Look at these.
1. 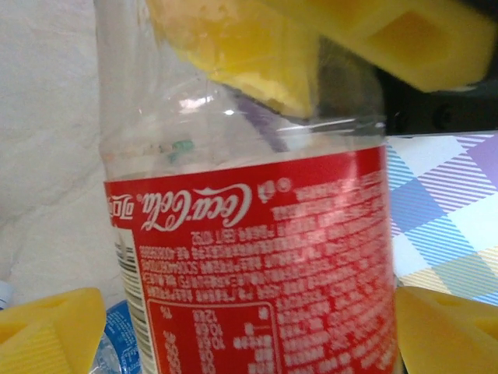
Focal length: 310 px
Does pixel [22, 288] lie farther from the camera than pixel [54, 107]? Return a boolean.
false
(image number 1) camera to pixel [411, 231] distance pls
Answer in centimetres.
I'd say 61.0 centimetres.
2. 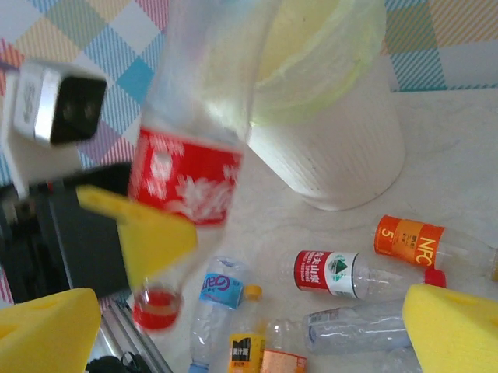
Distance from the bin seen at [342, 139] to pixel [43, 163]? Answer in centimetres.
Around 34.5 centimetres, point to point.
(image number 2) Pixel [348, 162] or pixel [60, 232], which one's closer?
I'd say pixel [60, 232].
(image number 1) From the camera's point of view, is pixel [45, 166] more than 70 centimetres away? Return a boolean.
false
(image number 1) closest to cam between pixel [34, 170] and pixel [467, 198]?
The nearer one is pixel [34, 170].
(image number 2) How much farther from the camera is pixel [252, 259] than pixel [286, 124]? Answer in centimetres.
23.1 centimetres more distance.
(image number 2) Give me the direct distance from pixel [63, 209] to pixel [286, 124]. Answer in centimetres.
Just about 28.0 centimetres.
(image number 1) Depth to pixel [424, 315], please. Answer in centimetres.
Approximately 7.7 centimetres.
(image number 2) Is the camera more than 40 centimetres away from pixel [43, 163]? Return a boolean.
false
